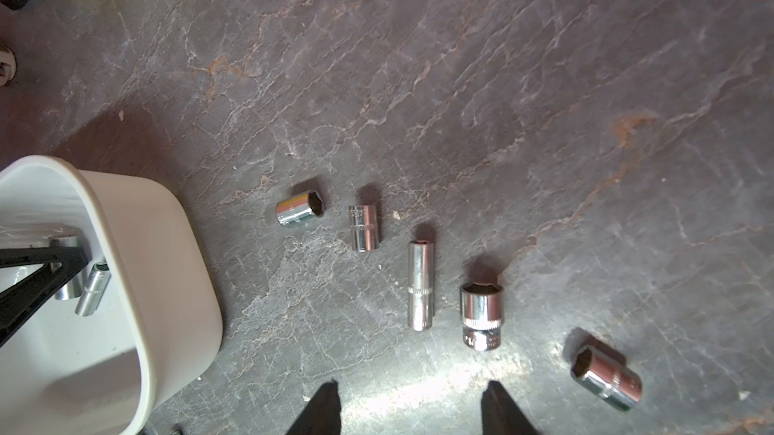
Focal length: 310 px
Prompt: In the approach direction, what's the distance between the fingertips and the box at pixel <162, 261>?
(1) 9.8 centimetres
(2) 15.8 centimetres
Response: (1)

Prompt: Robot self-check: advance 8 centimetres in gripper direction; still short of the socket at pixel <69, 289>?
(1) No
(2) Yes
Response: (2)

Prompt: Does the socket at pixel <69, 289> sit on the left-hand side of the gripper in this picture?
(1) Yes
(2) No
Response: (1)

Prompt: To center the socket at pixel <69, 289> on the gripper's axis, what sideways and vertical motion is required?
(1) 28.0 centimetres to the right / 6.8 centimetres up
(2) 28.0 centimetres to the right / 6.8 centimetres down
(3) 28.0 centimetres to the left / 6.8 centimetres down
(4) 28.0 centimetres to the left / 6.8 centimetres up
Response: (3)

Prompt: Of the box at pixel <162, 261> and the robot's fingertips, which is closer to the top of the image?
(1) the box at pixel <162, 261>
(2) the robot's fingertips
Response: (1)

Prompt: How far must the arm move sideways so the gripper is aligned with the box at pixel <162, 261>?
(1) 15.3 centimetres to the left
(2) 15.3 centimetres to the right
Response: (1)

